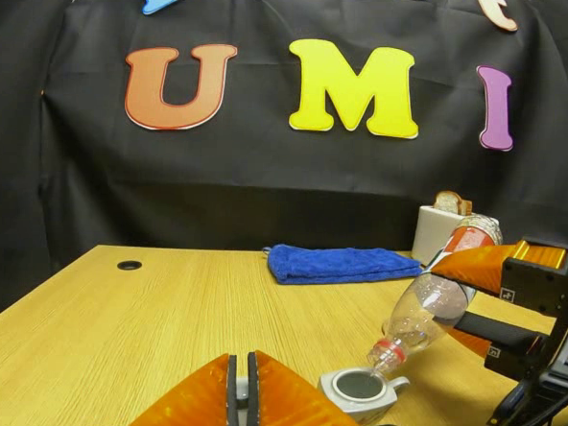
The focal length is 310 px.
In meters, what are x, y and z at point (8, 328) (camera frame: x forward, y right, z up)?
(0.252, -0.359, -0.170)

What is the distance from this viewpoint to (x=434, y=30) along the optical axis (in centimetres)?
72.4

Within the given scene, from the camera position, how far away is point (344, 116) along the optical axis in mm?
754

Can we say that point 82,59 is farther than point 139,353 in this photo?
Yes

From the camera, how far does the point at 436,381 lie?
0.897ft

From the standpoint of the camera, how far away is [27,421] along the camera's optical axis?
0.13m

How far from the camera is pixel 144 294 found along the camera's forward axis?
45.5 centimetres

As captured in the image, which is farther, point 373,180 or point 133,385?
point 373,180

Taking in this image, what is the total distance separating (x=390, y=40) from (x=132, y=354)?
1.01 m

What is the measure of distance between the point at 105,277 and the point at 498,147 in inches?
43.16

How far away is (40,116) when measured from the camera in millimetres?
636

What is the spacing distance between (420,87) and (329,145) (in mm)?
347

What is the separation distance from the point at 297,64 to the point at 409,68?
12.66 inches

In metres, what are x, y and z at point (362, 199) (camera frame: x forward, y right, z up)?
(0.777, 0.203, 0.042)

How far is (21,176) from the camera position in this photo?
595mm

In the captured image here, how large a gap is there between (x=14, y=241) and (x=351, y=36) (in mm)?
1124

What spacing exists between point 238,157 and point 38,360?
0.65 metres

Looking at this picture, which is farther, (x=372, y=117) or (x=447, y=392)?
(x=372, y=117)

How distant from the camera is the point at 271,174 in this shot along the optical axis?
2.478 ft

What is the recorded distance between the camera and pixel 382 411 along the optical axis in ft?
0.61

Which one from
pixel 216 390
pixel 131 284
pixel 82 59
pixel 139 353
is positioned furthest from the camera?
pixel 82 59

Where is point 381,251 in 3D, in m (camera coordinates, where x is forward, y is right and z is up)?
(0.740, 0.247, -0.107)

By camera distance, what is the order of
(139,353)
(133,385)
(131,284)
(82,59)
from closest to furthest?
(133,385) < (139,353) < (131,284) < (82,59)
